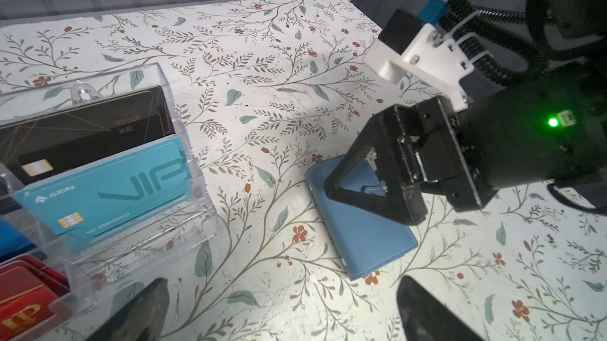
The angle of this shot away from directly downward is 35°.
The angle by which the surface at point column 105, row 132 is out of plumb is 18°.
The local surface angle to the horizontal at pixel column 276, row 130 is 0°.
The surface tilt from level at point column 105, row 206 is 68°.
